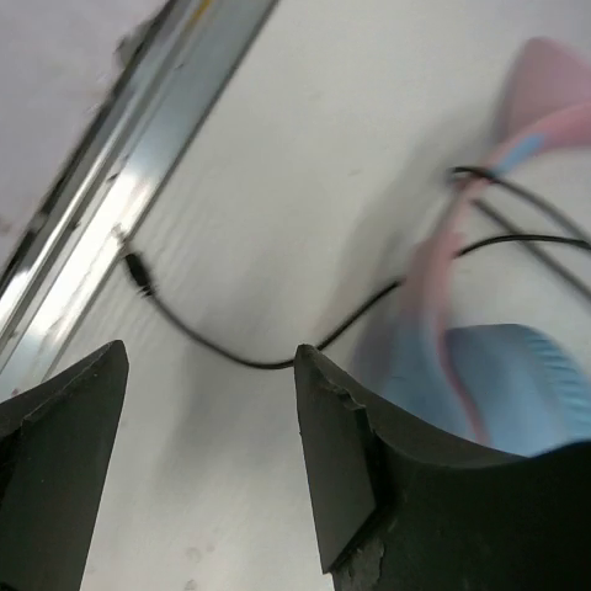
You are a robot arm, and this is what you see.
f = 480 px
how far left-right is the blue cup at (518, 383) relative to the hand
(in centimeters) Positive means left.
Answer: -10.4
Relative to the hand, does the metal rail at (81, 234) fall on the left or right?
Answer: left
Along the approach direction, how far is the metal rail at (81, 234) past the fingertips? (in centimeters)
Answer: 8.1
